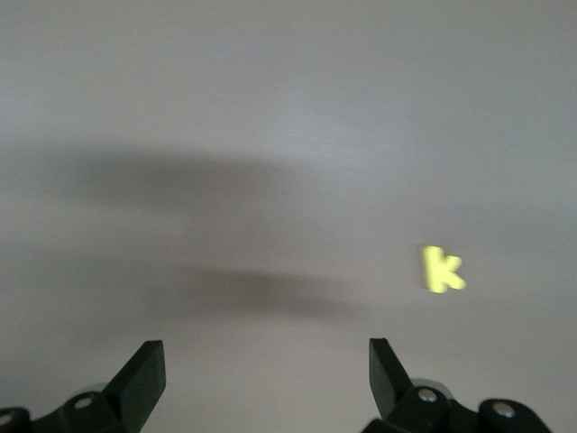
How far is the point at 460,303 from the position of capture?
0.25m

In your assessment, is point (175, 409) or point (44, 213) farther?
point (175, 409)

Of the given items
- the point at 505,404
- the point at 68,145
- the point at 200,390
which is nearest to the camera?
the point at 505,404

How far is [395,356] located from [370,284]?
114 millimetres

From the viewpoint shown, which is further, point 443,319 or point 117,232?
point 443,319

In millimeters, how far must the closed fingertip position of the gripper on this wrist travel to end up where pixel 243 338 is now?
84

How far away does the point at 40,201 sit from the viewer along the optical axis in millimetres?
219

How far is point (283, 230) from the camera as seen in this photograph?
0.23 metres

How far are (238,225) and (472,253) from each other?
0.16 metres

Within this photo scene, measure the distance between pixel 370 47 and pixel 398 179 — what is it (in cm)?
8.5

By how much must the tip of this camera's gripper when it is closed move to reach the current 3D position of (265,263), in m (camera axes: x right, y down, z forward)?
(-0.006, -0.029, 0.071)

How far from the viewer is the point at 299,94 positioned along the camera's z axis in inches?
8.64

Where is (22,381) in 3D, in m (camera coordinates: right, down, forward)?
(-0.183, 0.111, 0.236)

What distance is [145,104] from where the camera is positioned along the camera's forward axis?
0.702 feet

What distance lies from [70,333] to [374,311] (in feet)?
0.68

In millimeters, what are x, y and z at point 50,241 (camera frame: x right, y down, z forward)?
(-155, 15, 223)

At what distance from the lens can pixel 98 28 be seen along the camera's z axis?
0.21 metres

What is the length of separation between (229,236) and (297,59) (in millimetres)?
121

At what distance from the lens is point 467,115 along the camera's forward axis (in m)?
0.23

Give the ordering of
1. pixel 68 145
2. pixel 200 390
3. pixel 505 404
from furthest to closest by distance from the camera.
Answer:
pixel 200 390, pixel 68 145, pixel 505 404

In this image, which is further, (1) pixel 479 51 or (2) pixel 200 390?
(2) pixel 200 390

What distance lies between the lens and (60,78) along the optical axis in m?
0.21

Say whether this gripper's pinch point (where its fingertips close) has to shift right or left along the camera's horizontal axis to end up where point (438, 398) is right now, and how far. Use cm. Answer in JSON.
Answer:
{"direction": "right", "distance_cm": 5.4}

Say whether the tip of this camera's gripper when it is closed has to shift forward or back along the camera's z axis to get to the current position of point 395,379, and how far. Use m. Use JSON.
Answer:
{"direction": "back", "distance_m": 0.049}

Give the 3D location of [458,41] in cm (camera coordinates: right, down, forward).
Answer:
(10.7, -11.3, 22.1)

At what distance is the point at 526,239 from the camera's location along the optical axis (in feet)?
0.80

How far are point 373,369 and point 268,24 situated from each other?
199mm
